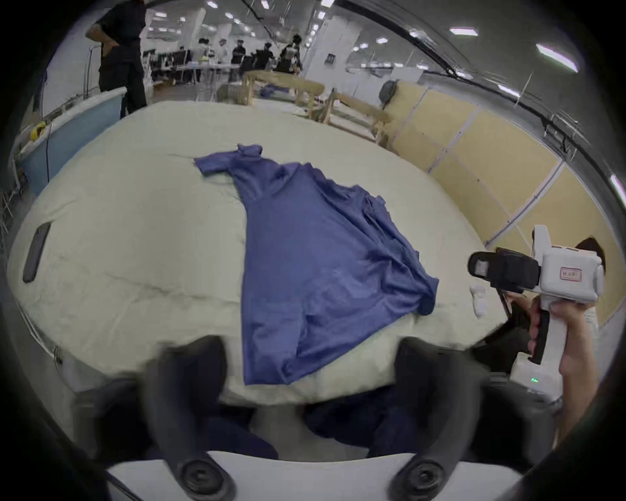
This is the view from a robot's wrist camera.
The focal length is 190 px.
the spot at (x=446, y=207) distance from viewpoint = 84 centimeters.
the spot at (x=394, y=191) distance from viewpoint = 62 centimeters.
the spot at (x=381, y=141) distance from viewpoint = 187 centimeters.
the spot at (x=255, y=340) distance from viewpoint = 20 centimeters.
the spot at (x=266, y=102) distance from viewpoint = 110 centimeters.
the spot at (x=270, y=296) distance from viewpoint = 24 centimeters.
